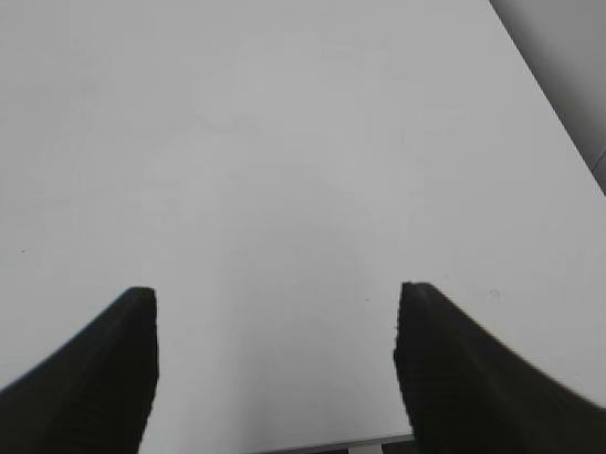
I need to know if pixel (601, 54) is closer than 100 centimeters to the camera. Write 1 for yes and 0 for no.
1
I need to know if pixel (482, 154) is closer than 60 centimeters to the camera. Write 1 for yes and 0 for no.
1
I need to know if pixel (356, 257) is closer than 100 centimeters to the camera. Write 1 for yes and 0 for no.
1
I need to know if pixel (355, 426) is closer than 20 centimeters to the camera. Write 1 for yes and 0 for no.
0
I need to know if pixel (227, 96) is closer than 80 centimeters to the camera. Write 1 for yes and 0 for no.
1
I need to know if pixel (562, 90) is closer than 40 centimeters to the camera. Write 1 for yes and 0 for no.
0
